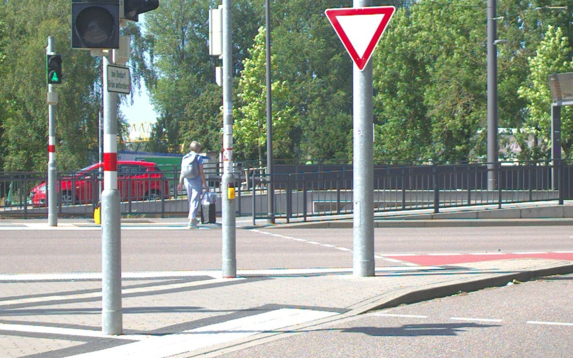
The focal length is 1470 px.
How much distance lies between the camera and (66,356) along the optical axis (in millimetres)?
11069

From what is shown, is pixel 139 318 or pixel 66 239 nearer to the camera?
pixel 139 318

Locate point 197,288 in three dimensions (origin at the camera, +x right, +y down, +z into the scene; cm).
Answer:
(-97, 119, 1606)

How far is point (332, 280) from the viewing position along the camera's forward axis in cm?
1660

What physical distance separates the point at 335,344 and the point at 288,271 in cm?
631

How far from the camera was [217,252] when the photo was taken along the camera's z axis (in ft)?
69.1

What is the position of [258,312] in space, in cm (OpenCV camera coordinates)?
(-26, 126, 1399)

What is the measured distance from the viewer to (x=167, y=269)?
18.3m

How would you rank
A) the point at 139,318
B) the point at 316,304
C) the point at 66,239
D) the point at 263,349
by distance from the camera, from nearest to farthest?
the point at 263,349 < the point at 139,318 < the point at 316,304 < the point at 66,239

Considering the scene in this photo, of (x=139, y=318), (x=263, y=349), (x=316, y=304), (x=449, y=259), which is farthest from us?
(x=449, y=259)

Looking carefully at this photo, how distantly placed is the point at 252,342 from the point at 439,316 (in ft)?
8.26

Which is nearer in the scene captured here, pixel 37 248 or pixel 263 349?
pixel 263 349

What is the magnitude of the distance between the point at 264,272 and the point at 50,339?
5.99m

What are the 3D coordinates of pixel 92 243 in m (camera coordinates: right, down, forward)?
(-2.98, 0.98, 22.63)

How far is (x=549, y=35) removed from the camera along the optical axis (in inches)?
3094

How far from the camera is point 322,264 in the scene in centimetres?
1941

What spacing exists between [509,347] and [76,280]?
6660mm

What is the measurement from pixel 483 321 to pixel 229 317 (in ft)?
7.69

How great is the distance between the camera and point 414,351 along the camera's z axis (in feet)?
37.7

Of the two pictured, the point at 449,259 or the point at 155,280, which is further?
the point at 449,259

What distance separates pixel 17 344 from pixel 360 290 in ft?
16.0

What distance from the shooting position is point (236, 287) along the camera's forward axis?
16.0 m

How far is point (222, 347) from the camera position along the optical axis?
11688 millimetres
